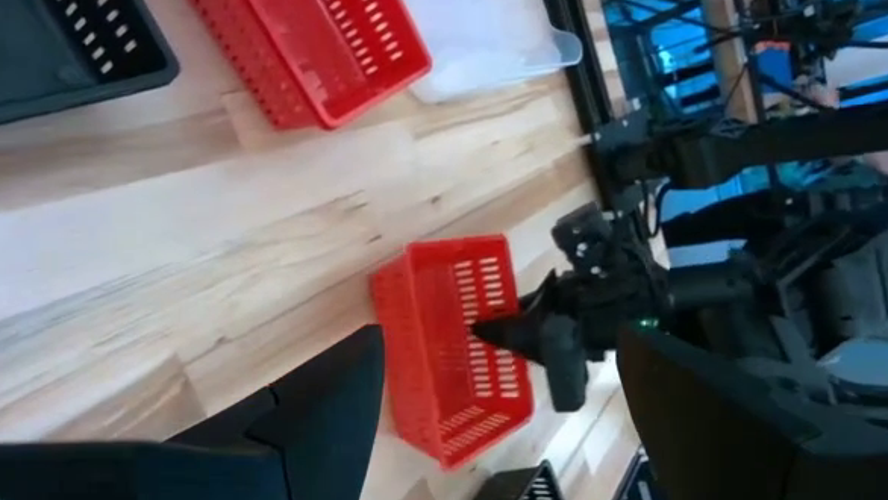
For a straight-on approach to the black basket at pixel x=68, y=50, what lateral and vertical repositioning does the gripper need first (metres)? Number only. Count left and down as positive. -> [0.201, -0.071]
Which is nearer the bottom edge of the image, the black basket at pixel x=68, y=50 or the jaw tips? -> the jaw tips
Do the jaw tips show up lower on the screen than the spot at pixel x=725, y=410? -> no
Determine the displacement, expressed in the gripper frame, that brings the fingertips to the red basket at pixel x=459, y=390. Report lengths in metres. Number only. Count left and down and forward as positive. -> [0.008, 0.188, 0.256]
